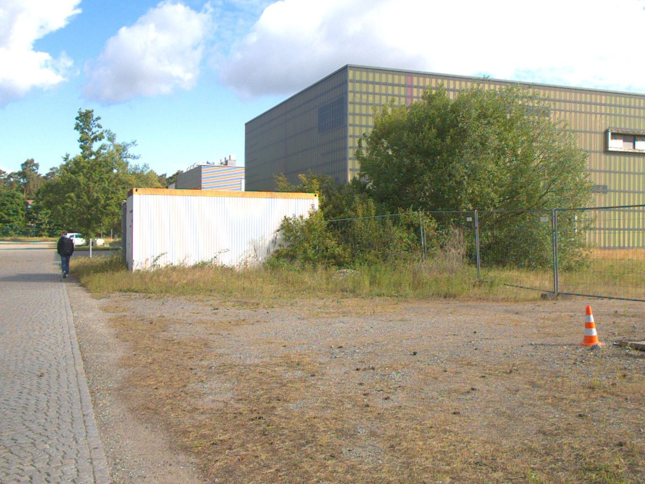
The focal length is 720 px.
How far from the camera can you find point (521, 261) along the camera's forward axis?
23692mm

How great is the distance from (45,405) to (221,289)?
12379 millimetres

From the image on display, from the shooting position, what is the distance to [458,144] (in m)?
24.7

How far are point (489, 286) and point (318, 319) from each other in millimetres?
5504

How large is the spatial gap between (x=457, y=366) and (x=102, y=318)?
23.6 ft

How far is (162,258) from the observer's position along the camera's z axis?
22.5 meters

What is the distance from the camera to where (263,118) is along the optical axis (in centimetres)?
5599

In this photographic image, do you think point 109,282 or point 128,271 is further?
point 128,271

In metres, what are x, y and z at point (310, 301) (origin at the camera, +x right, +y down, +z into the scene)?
(-0.26, 1.26, 16.05)

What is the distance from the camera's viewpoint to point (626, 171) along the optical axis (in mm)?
46705

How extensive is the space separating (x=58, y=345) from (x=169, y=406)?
13.8 feet

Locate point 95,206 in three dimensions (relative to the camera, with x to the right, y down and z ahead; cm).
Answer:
(-2294, -343, 7261)

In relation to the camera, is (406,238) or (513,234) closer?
(406,238)

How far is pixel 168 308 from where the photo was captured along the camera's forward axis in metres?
14.6

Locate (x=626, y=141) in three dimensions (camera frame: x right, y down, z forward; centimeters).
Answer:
(2001, -632, 4701)

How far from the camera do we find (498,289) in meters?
17.4

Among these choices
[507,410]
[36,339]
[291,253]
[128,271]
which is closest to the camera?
[507,410]

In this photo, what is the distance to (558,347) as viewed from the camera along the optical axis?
30.3ft

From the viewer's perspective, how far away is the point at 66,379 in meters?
7.61

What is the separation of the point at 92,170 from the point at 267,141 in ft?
97.1

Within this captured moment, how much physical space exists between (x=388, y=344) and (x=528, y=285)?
403 inches

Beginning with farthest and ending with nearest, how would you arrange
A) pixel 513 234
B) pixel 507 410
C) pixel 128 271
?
pixel 513 234 > pixel 128 271 > pixel 507 410

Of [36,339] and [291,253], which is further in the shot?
[291,253]
